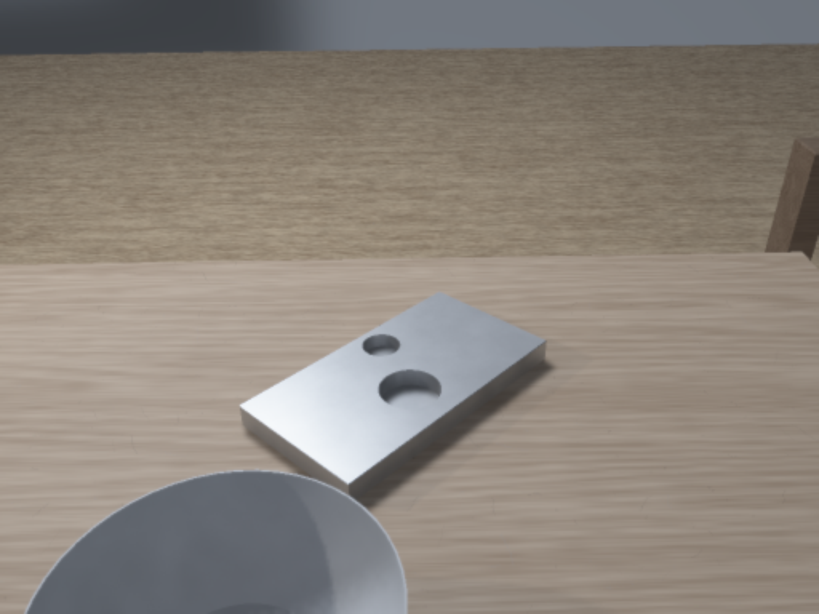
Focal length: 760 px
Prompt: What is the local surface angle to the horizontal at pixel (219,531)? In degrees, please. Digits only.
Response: 59

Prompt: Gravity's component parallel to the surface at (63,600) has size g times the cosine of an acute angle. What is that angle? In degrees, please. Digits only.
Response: 14

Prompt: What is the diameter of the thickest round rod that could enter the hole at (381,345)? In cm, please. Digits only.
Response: 3.1

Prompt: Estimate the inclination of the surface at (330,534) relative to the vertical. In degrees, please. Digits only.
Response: 26

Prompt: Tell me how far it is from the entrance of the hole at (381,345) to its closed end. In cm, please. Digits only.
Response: 1.2

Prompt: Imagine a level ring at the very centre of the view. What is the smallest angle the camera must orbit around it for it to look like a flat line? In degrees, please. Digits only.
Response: 32

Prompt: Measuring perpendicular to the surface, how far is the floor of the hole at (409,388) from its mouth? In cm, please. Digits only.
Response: 1.5

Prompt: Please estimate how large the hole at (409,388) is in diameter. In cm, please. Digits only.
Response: 4.7

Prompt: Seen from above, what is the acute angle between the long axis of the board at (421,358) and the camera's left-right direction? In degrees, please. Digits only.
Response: 47

